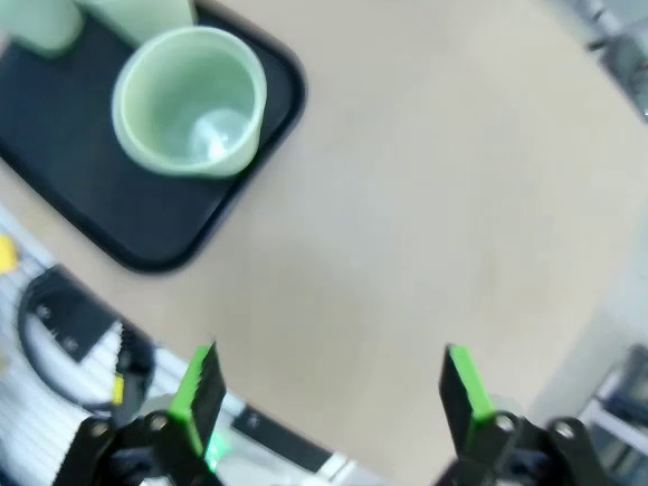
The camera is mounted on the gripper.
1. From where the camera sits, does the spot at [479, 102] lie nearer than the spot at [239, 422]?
Yes.
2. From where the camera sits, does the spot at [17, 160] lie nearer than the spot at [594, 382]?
Yes.
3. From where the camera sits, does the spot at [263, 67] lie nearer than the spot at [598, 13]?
Yes.
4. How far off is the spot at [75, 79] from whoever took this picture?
~33.8 cm.
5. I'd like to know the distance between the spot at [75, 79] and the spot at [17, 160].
~10.6 cm.
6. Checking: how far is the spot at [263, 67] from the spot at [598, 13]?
~187.3 cm.
